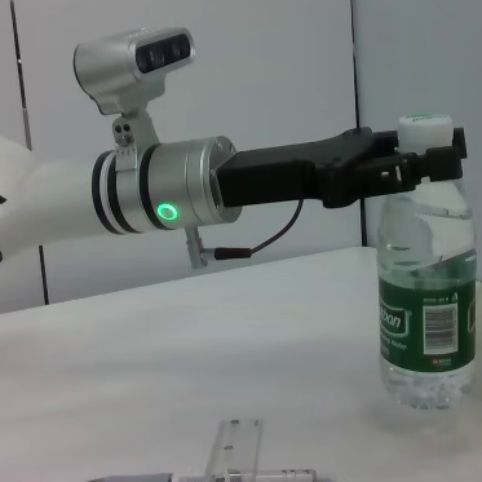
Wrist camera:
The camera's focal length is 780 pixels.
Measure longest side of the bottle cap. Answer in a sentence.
It's about 3.3cm long.
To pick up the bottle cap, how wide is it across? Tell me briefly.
Maybe 2.2cm.
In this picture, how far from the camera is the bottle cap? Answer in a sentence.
The depth is 47.0cm.
